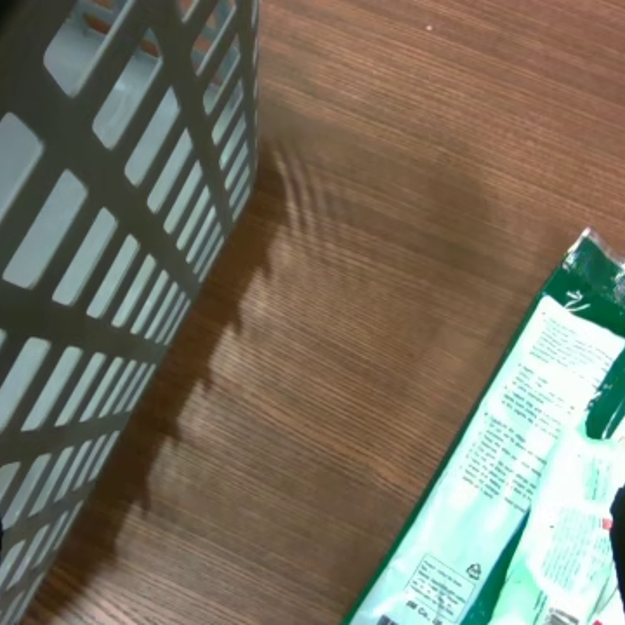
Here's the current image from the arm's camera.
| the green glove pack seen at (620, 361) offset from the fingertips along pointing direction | 8.0 inches |
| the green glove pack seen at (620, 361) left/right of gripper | right |
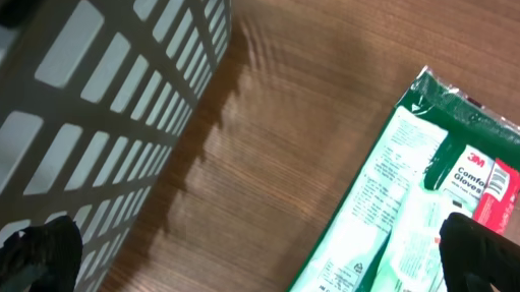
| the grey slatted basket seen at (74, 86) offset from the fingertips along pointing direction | 1.8 inches |
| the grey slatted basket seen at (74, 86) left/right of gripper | left |
